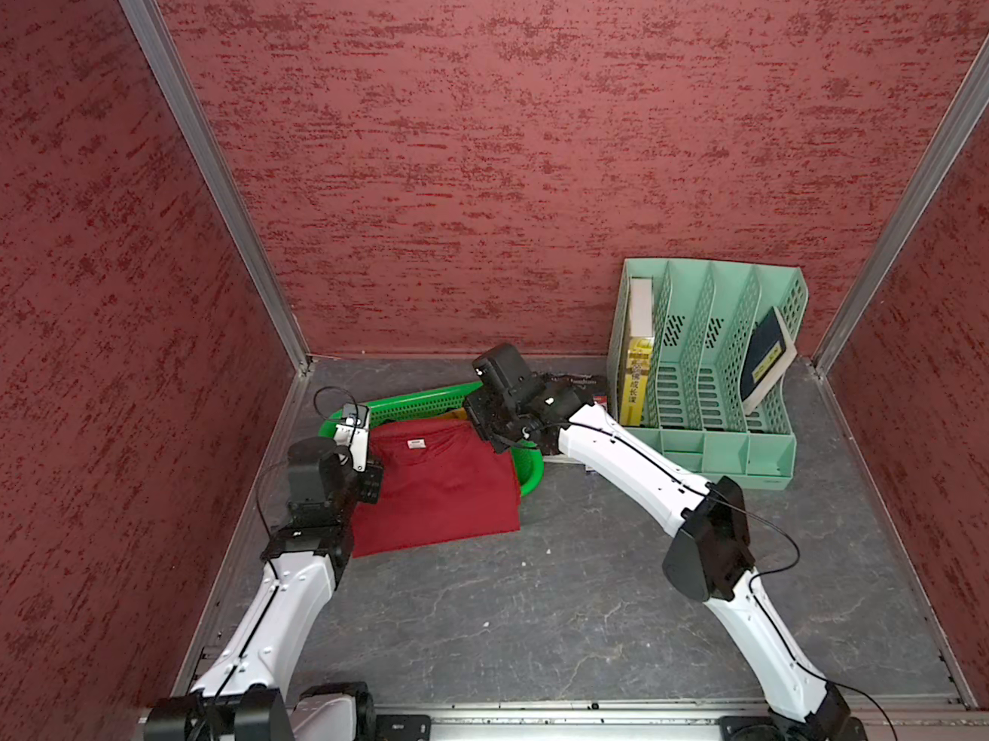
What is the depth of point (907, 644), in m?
0.852
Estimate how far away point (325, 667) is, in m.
0.820
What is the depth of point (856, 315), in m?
1.145
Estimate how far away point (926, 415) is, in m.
0.947
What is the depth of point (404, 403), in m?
1.039
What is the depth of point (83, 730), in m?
0.675
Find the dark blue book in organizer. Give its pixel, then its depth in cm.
(770, 350), 104.8 cm
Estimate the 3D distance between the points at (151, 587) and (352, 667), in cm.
31.1
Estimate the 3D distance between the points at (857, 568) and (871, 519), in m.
0.113
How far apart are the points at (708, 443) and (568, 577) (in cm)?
34.9
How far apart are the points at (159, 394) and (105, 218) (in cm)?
24.6
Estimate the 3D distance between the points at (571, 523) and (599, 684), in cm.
26.5
